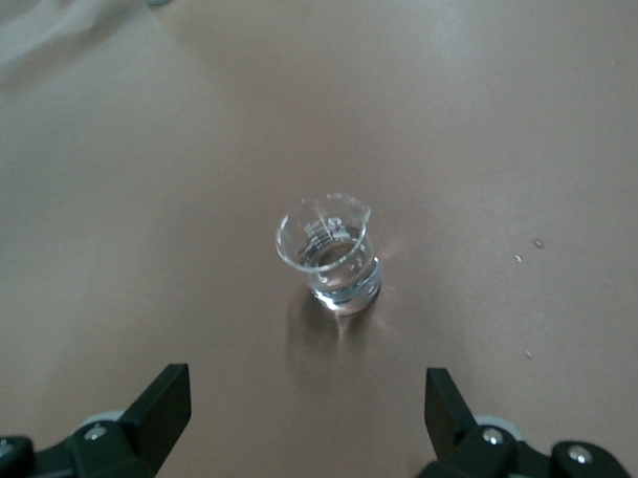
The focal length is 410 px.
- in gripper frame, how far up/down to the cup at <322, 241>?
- Go 0.04 m up.
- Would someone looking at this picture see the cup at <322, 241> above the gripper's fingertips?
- Yes.
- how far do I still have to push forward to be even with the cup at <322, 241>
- Still 0.08 m.
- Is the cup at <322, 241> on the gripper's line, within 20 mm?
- No.
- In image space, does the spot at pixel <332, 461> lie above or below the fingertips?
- The spot at pixel <332, 461> appears below the fingertips in the picture.
